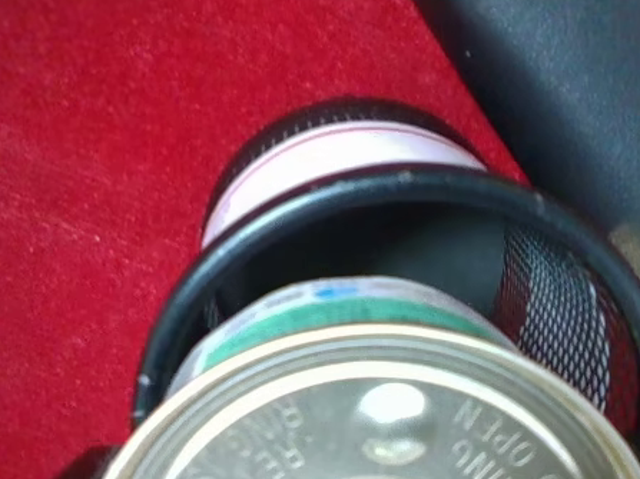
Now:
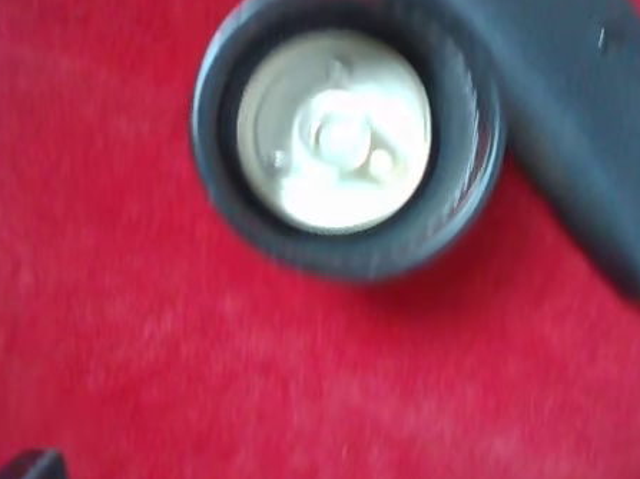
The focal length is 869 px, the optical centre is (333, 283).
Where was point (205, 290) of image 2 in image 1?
hidden
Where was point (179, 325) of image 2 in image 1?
out of view
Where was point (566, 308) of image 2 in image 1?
out of view
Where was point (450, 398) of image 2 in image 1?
out of view
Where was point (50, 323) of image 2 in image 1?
out of view
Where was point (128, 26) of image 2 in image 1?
[67, 90]
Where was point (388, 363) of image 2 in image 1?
out of view
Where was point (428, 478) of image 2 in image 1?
out of view
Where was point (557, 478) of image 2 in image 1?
out of view
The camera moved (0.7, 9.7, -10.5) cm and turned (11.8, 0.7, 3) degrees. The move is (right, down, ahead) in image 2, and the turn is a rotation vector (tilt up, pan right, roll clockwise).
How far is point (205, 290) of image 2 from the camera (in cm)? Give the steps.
In image 1: hidden, so can't triangulate
Depth ≈ 34.6 cm
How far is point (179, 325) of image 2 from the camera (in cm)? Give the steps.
In image 1: out of view, so can't triangulate
Depth ≈ 34.7 cm
